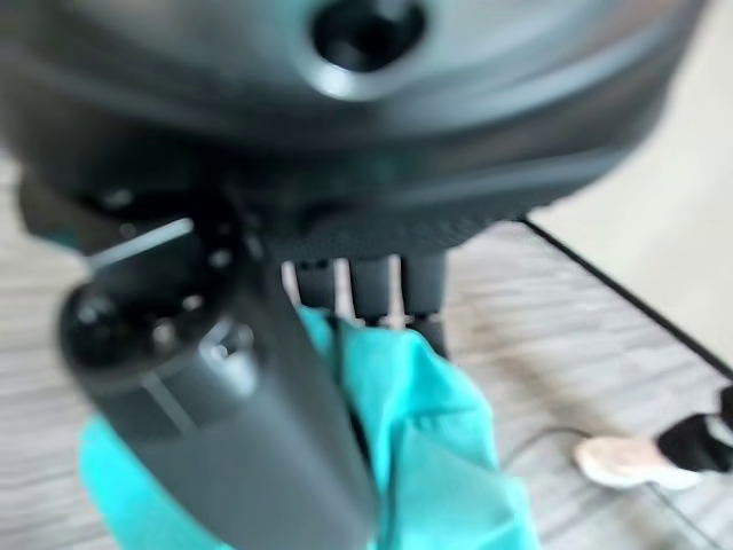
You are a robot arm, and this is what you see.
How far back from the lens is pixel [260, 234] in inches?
2.6 in
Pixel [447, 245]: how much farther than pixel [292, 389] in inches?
0.9 in
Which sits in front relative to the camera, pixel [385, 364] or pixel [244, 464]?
pixel [244, 464]
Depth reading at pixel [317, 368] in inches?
3.1 in
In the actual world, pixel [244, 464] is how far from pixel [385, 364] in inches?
2.4 in
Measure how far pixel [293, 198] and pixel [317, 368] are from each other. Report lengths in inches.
1.6 in
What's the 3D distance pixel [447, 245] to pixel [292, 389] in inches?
2.0 in
